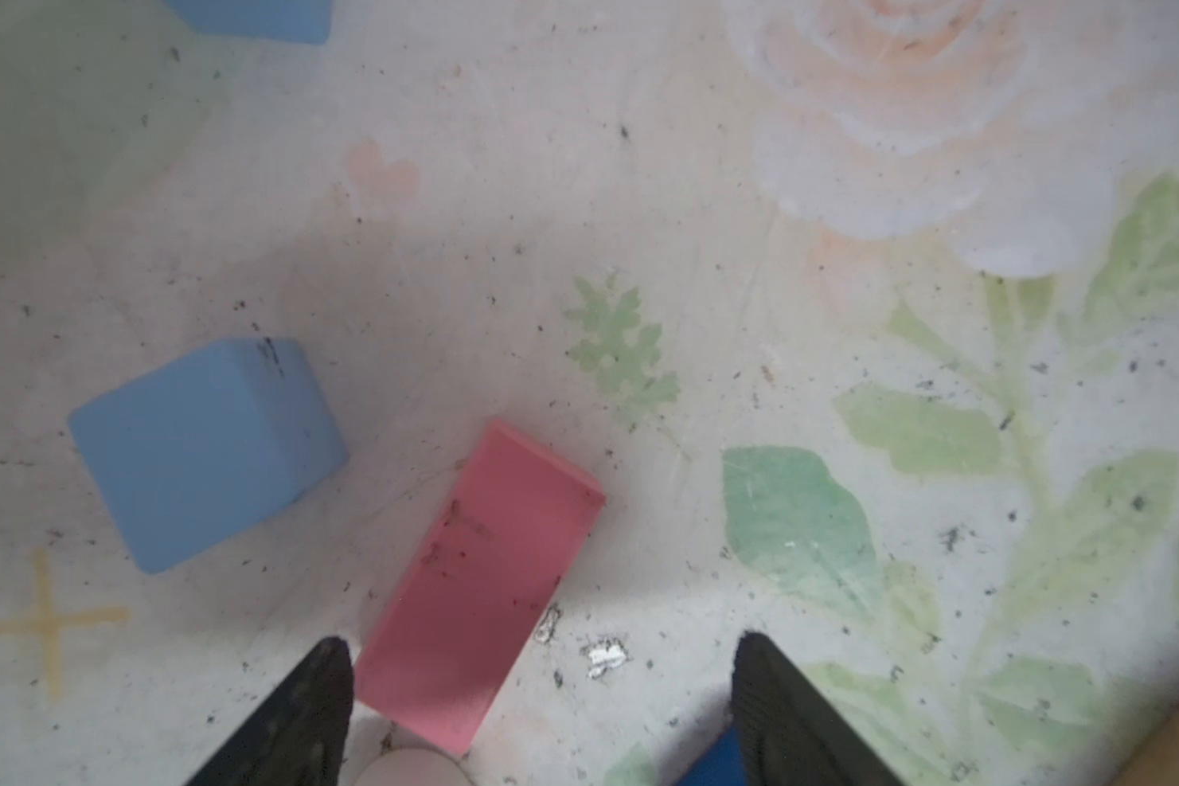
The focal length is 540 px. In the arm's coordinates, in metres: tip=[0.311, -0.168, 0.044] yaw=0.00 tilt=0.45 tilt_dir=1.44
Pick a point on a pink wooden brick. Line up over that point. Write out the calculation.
Pink wooden brick: at (478, 582)
Where the gripper would land: (536, 622)
Offset right in the image ≈ -0.012 m
Offset up in the image ≈ 0.009 m
Image right, in the arm's axes = (cos(yaw), sin(yaw)) = (cos(0.00), sin(0.00)) = (1.000, 0.000)
Image up, in the arm's axes = (-sin(yaw), cos(yaw)) = (0.000, 1.000)
Move = offset right · image right + offset up · image up = -0.012 · (1.000, 0.000) + 0.009 · (0.000, 1.000) = (-0.012, 0.009) m
New position = tip + move = (0.311, -0.168) + (-0.012, 0.009) = (0.299, -0.159) m
Distance to move = √((-0.012)² + 0.009²) = 0.015 m
Lined up already (within 0.02 m)? 0.015 < 0.02, so yes
